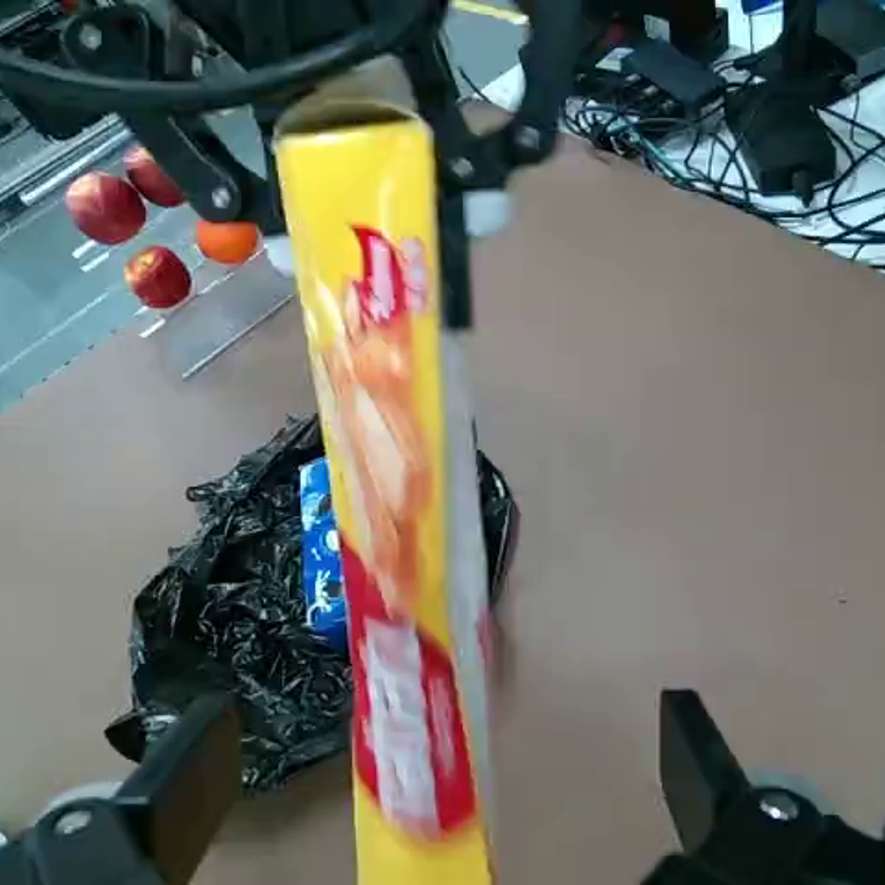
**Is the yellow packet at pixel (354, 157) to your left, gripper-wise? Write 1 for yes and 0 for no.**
1

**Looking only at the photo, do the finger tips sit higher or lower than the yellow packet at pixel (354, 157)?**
lower

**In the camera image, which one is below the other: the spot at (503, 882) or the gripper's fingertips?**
the spot at (503, 882)

